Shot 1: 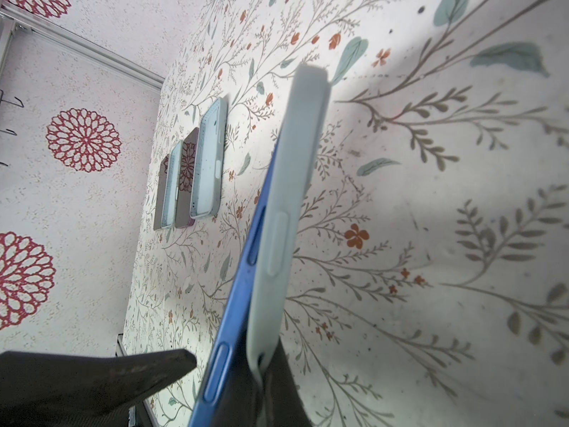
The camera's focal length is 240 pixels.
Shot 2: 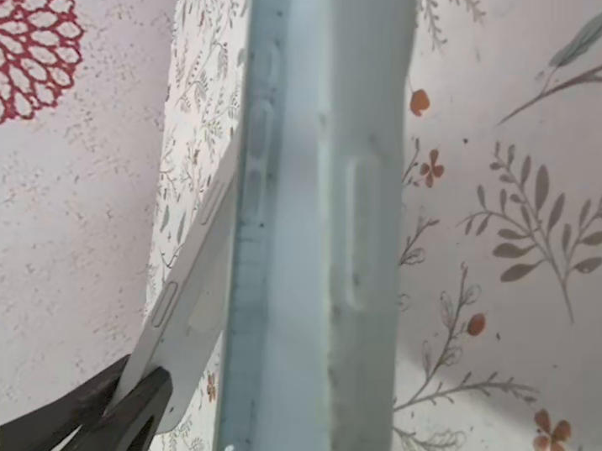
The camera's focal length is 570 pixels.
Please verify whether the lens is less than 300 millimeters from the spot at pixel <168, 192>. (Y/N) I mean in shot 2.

N

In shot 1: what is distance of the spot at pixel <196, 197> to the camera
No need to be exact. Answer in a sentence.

The camera sees the spot at pixel <196, 197> at a depth of 336 millimeters.

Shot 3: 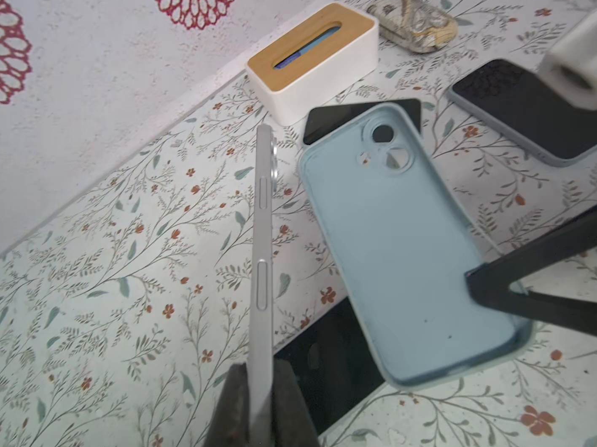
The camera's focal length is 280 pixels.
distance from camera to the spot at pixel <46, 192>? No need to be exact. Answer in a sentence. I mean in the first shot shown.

Along the camera's viewing axis, the spot at pixel <46, 192> is 550 millimeters out.

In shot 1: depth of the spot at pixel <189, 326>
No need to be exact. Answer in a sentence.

From the lens, the spot at pixel <189, 326> is about 299 millimeters away.

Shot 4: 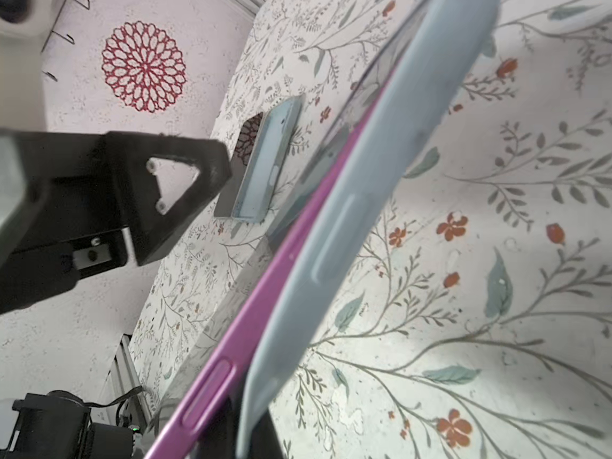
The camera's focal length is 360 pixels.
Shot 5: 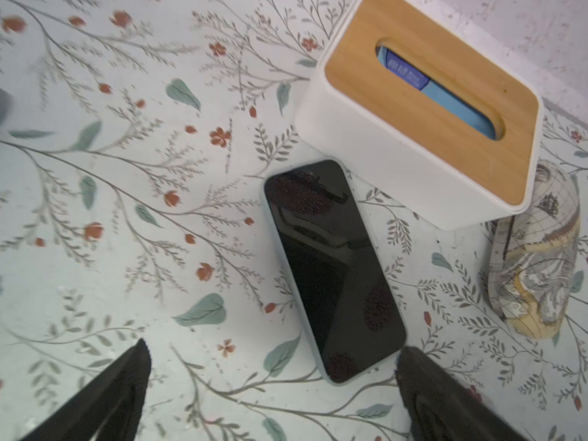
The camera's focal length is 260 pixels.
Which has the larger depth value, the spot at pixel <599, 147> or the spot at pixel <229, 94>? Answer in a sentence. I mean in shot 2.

Comparing how far the spot at pixel <599, 147> and the spot at pixel <229, 94> are from the camera, the farther is the spot at pixel <229, 94>.

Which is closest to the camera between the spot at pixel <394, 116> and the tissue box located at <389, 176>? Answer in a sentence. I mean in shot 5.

Between the spot at pixel <394, 116> and the tissue box located at <389, 176>, the one closer to the camera is the spot at pixel <394, 116>.

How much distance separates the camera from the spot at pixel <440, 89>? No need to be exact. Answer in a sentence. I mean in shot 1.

The image puts the spot at pixel <440, 89> at a depth of 124 millimeters.

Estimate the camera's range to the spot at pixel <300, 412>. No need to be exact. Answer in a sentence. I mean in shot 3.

From where the picture was taken, the spot at pixel <300, 412> is about 72 millimeters away.

